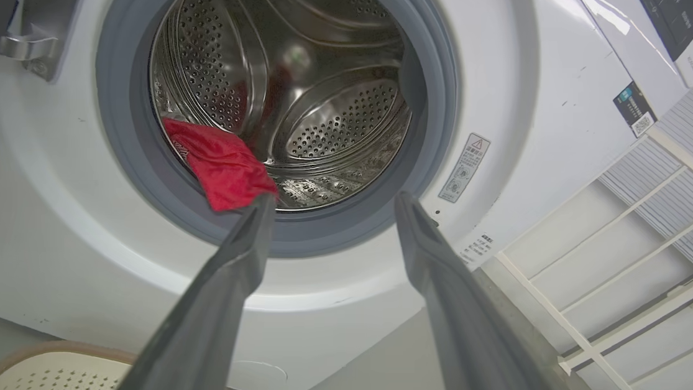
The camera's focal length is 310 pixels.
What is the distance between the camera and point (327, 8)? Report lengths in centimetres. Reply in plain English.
56.0 cm, roughly.
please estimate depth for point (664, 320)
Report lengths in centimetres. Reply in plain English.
Maybe 170.3 cm.
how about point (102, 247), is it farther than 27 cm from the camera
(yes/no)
Yes
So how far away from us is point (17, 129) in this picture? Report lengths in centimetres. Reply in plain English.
Somewhere near 26.4 cm.
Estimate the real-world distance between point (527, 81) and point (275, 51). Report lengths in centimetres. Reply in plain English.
48.1 cm
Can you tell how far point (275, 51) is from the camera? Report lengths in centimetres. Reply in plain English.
60.0 cm from the camera.
